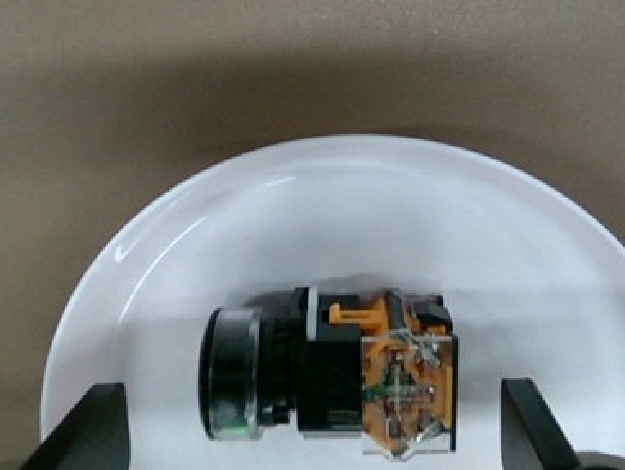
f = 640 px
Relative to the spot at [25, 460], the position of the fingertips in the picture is higher.
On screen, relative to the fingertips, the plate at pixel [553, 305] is higher.
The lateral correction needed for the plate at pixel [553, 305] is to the right.
